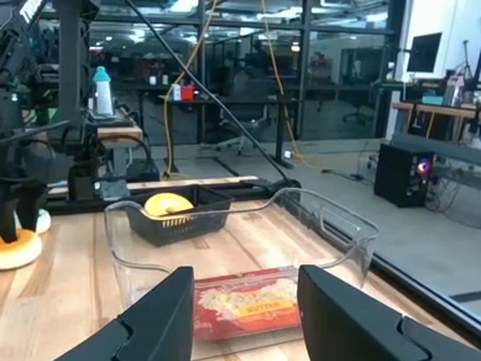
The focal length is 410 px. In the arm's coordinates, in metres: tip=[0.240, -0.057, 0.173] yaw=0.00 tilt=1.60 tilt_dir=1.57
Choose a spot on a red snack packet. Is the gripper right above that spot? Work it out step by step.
Red snack packet: at (245, 302)
Where the gripper would land: below the picture
Gap right in the picture ≈ 0.016 m
Gap up in the picture ≈ 0.266 m
Picture right, in the arm's axes = (cos(yaw), sin(yaw)) = (cos(0.00), sin(0.00)) = (1.000, 0.000)
Picture up, in the arm's axes = (-sin(yaw), cos(yaw)) = (0.000, 1.000)
Move = gap right * picture right + gap up * picture up = 0.016 * (1.000, 0.000) + 0.266 * (0.000, 1.000) = (0.016, 0.266) m
New position = tip + move = (0.240, -0.057) + (0.016, 0.266) = (0.256, 0.209) m
Distance to move = sqrt(0.016^2 + 0.266^2) = 0.266 m
Lined up (within 0.02 m)? 0.266 >= 0.02, so no
